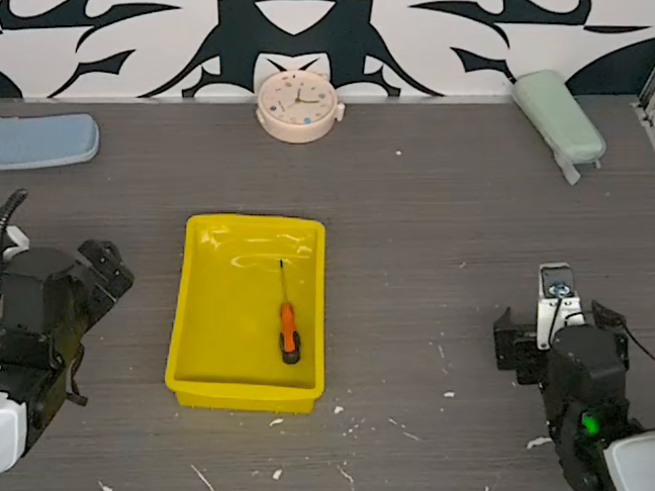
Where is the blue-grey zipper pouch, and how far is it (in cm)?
(1, 142), 115.2 cm
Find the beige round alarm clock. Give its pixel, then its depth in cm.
(296, 107), 119.9 cm
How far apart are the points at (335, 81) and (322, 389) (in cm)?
56.2
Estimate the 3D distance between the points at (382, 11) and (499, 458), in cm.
64.5
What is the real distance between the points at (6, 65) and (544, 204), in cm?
86.3
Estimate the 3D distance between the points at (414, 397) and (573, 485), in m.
0.238
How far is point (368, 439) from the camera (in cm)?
89.2
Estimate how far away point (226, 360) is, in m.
0.939
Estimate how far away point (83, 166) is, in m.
1.138
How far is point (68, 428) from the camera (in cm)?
89.7
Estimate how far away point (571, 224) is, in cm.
111.0
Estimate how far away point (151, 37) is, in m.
1.183
